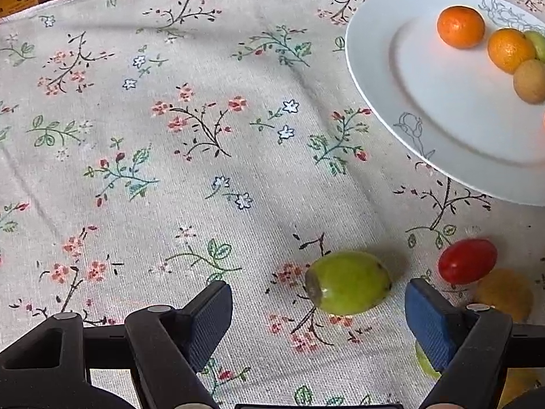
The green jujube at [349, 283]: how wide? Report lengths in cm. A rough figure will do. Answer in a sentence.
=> The real width of the green jujube at [349, 283] is roughly 4 cm.
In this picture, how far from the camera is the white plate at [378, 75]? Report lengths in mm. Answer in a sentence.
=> The white plate at [378, 75] lies at roughly 249 mm from the camera.
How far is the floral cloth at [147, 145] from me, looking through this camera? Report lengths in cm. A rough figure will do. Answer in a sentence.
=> The distance between the lens and the floral cloth at [147, 145] is 22 cm.
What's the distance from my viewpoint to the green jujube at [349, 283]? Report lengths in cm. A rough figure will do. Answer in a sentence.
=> The camera sees the green jujube at [349, 283] at a depth of 17 cm.
